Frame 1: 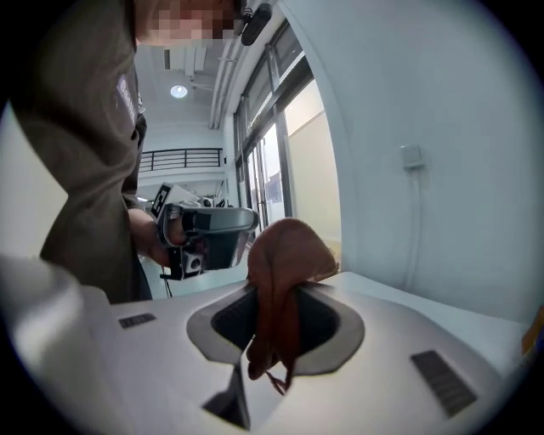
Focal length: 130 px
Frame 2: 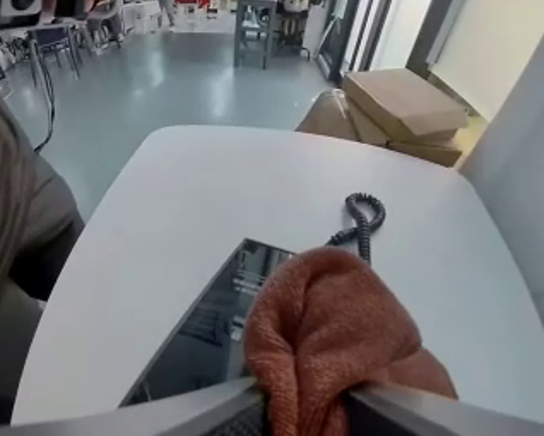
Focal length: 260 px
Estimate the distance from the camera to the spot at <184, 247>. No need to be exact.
approx. 26 centimetres
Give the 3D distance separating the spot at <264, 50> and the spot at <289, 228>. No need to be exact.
approx. 299 centimetres
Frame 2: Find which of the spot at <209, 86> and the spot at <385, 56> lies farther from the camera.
the spot at <209, 86>
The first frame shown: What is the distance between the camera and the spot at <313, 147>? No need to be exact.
approx. 124 centimetres
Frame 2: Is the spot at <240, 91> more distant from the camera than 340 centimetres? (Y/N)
N
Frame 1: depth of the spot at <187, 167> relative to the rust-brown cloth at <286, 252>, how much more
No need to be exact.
approx. 368 centimetres
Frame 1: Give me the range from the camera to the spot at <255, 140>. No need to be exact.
approx. 234 centimetres
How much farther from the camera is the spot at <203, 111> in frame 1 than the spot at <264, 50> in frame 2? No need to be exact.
111 centimetres
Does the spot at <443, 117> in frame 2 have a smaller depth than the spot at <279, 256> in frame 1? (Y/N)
N
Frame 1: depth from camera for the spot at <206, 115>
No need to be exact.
approx. 384 centimetres
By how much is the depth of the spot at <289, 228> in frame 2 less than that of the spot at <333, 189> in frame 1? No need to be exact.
82 centimetres
